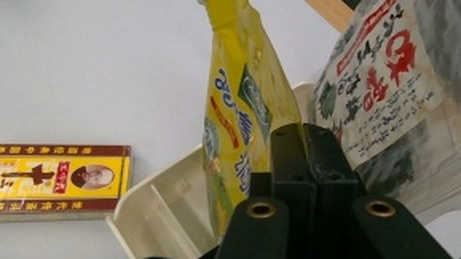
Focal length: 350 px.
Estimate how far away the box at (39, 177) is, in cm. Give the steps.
Real span ≈ 6.2 cm
Opposite edges: (39, 144), (39, 219)
Span in pixels = 219 - 144 = 75 px
Distance from the camera = focal length × real span / span in pixels = 350 × 6.2 / 75 = 28.9 cm
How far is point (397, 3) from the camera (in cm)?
20.1
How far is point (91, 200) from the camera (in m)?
0.275
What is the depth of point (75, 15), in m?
0.388
